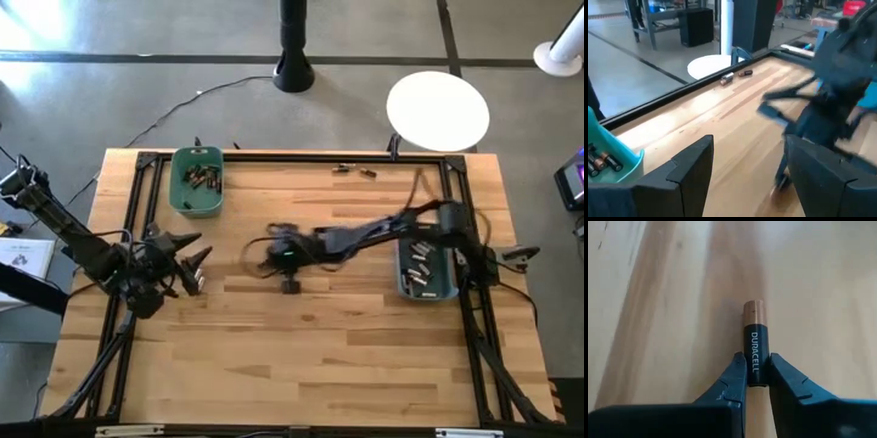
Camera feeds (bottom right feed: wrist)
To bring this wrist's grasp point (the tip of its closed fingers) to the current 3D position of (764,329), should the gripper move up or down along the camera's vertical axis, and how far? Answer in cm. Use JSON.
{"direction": "up", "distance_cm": 1.9}

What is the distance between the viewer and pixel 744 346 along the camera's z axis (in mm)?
103

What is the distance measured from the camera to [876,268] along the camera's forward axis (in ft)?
0.501

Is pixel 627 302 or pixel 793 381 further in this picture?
pixel 627 302

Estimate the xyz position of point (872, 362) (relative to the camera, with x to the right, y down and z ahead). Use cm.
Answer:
(9.3, 2.2, 12.6)

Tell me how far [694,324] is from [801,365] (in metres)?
0.070

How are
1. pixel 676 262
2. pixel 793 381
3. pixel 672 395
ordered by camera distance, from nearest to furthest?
pixel 793 381 < pixel 672 395 < pixel 676 262

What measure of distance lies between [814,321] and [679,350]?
0.088 metres

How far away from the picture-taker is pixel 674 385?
105 millimetres

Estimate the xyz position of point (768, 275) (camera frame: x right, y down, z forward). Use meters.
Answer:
(0.026, -0.038, 0.136)

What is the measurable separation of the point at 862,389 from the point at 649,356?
5.09 inches

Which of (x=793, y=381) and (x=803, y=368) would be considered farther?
(x=803, y=368)

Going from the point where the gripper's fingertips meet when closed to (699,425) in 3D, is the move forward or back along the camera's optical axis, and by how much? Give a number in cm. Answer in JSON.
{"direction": "back", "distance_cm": 7.3}

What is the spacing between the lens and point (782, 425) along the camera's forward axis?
7.5cm

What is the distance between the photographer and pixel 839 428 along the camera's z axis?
0.040 metres

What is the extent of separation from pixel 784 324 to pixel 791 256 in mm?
55

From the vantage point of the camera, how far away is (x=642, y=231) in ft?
0.433

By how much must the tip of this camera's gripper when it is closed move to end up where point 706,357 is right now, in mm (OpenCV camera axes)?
(-29, -3, 3)

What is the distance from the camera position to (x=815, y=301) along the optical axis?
0.134 metres

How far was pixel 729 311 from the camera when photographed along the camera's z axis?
4.83 inches

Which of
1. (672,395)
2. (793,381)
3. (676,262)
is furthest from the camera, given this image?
(676,262)

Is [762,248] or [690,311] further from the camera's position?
[762,248]

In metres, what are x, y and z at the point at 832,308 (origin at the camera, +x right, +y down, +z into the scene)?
(0.070, -0.015, 0.134)

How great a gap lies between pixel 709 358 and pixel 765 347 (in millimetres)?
33

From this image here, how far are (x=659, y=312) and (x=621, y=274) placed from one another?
0.112ft

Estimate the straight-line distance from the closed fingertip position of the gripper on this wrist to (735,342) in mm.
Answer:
18

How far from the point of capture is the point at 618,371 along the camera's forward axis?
0.103 meters
